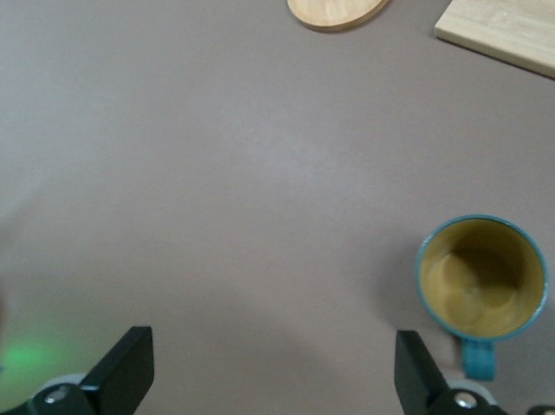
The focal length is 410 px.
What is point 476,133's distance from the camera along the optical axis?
0.387m

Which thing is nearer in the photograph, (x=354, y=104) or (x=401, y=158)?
(x=401, y=158)

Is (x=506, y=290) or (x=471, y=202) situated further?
(x=471, y=202)

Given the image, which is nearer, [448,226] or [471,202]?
[448,226]

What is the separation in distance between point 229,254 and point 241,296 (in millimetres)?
49

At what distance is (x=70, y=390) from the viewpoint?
0.368 ft

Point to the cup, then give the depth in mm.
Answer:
(481, 279), 348 mm

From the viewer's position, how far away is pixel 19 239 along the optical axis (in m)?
0.579

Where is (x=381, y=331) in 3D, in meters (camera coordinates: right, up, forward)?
(0.093, -0.112, 0.368)

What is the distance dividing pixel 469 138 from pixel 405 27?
156 millimetres

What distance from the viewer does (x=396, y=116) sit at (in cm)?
42.4

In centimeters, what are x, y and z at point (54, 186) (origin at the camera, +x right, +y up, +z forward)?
(-30.8, 3.0, 58.5)

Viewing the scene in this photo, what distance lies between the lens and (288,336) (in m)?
0.398

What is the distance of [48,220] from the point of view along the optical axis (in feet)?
1.867

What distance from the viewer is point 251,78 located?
1.678 ft

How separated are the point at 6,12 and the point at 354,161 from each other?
74.4cm

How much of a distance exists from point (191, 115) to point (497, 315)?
1.339ft

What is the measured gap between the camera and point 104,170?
558mm
